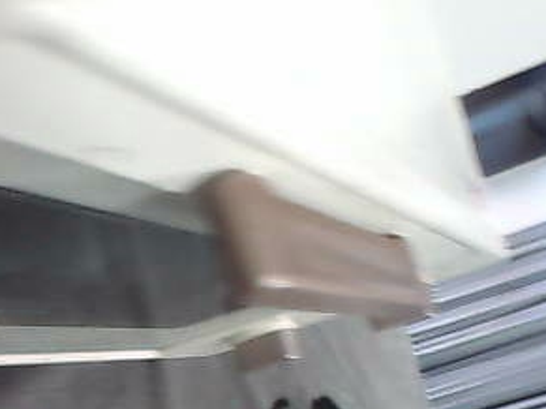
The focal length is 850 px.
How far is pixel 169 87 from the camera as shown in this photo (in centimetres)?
14.0

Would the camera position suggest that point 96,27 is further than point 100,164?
No

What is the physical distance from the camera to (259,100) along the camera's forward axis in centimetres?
16.6

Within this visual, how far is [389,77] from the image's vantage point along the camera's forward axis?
0.939 feet

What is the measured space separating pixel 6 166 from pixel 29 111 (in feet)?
0.076

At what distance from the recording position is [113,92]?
136 millimetres

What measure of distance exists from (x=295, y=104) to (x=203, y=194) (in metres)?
0.028

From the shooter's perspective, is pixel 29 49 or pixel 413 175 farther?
pixel 413 175

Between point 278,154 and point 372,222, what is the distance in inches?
3.11

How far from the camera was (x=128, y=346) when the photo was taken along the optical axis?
0.395 m

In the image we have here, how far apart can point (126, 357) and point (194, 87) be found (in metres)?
0.302

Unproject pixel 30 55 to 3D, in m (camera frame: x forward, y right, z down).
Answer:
(0.120, -0.033, -0.021)

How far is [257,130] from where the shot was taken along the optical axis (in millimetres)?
167

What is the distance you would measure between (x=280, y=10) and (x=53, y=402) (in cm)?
26.9

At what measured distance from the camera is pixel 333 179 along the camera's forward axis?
204 mm

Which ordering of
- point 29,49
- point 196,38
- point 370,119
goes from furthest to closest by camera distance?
point 370,119 > point 196,38 > point 29,49

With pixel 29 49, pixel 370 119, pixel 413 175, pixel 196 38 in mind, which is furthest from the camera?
pixel 413 175

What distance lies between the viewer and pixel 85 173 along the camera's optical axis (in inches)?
6.52

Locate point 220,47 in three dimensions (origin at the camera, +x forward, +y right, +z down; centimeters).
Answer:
(15.4, -0.9, -2.8)

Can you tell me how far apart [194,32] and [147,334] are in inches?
10.07

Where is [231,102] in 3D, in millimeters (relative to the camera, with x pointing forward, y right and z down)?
(155, -7, -19)

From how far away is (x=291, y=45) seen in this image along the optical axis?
0.193 meters

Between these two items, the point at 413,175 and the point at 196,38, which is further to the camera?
the point at 413,175
